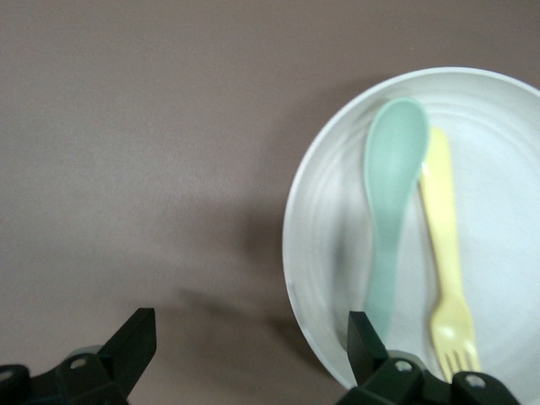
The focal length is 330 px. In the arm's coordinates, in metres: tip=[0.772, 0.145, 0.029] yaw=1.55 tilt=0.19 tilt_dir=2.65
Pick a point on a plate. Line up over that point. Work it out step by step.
Plate: pixel (486, 110)
Going straight down, the gripper lands at: (251, 314)
Error right in the picture ≈ 0.146 m
Error up in the picture ≈ 0.120 m
Picture right, in the arm's axes = (cos(yaw), sin(yaw)) = (cos(1.55), sin(1.55)) = (0.021, 1.000)
Picture up, in the arm's axes = (-sin(yaw), cos(yaw)) = (-1.000, 0.021)
Move = error right × picture right + error up × picture up = 0.146 × (0.021, 1.000) + 0.120 × (-1.000, 0.021) = (-0.117, 0.149) m
Goal = tip + move = (0.772, 0.145) + (-0.117, 0.149) = (0.655, 0.294) m
Length of the move = √((-0.117)² + 0.149²) = 0.189 m
Lined up already (within 0.02 m)? 0.189 ≥ 0.02, so no
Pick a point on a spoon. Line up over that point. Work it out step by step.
Spoon: pixel (398, 135)
Going straight down, the gripper lands at: (251, 314)
Error right in the picture ≈ 0.090 m
Error up in the picture ≈ 0.104 m
Picture right, in the arm's axes = (cos(yaw), sin(yaw)) = (cos(1.55), sin(1.55)) = (0.021, 1.000)
Picture up, in the arm's axes = (-sin(yaw), cos(yaw)) = (-1.000, 0.021)
Move = error right × picture right + error up × picture up = 0.090 × (0.021, 1.000) + 0.104 × (-1.000, 0.021) = (-0.102, 0.092) m
Goal = tip + move = (0.772, 0.145) + (-0.102, 0.092) = (0.670, 0.237) m
Length of the move = √((-0.102)² + 0.092²) = 0.137 m
Lined up already (within 0.02 m)? 0.137 ≥ 0.02, so no
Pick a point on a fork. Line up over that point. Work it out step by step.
Fork: pixel (450, 324)
Going straight down, the gripper lands at: (251, 314)
Error right in the picture ≈ 0.121 m
Error up in the picture ≈ -0.010 m
Picture right, in the arm's axes = (cos(yaw), sin(yaw)) = (cos(1.55), sin(1.55)) = (0.021, 1.000)
Picture up, in the arm's axes = (-sin(yaw), cos(yaw)) = (-1.000, 0.021)
Move = error right × picture right + error up × picture up = 0.121 × (0.021, 1.000) + (-0.010) × (-1.000, 0.021) = (0.013, 0.121) m
Goal = tip + move = (0.772, 0.145) + (0.013, 0.121) = (0.785, 0.266) m
Length of the move = √(0.013² + 0.121²) = 0.122 m
Lined up already (within 0.02 m)? 0.122 ≥ 0.02, so no
